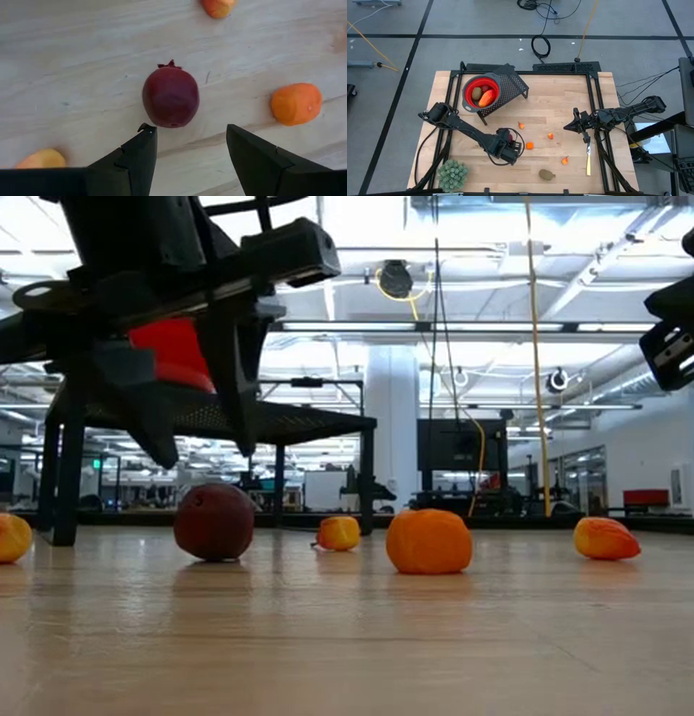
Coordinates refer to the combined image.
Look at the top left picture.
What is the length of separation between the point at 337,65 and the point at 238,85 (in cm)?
12.3

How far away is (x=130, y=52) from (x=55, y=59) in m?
0.07

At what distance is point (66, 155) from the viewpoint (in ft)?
0.50

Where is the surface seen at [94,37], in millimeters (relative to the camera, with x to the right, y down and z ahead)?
(-74, -57, 160)

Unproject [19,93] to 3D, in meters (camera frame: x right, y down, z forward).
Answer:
(-0.133, -0.005, 0.149)

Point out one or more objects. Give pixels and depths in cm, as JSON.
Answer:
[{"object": "orange fruit", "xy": [296, 103], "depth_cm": 15.5}, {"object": "dark red fruit", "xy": [171, 98], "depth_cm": 12.6}, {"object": "table", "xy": [66, 65], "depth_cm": 15.5}]

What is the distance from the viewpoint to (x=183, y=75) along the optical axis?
135mm

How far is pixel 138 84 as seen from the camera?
164 mm

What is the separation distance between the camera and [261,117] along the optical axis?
18.0 cm

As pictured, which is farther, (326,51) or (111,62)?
(326,51)

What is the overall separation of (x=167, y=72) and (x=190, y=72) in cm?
4.5

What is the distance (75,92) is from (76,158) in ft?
0.19

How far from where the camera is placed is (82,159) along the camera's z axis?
154 millimetres

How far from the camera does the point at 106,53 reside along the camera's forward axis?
0.528 feet

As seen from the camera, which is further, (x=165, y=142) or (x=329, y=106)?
(x=329, y=106)

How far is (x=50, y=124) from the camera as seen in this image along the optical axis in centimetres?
15.1

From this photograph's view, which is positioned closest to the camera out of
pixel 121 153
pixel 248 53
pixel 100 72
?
pixel 121 153

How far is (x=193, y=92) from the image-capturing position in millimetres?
135
